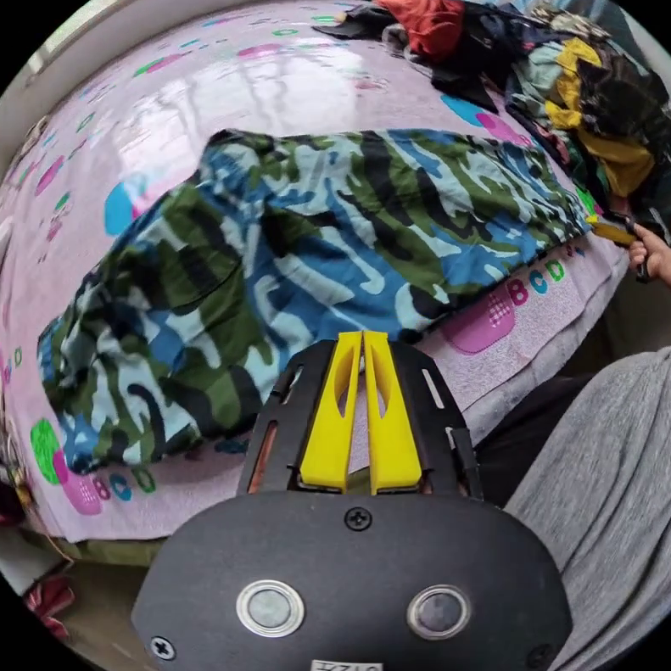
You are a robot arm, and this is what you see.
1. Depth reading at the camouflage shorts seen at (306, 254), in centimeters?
27.0 cm, roughly.
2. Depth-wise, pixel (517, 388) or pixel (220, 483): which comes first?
That's pixel (220, 483).
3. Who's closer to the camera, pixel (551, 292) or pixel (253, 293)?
Pixel (253, 293) is nearer the lens.
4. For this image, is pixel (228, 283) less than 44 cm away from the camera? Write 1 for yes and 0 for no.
1
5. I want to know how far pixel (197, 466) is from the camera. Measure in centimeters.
It's roughly 24.0 cm from the lens.
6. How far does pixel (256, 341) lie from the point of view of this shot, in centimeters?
26.5 cm, roughly.
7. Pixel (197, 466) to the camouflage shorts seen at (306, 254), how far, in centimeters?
That's roughly 29.0 cm.
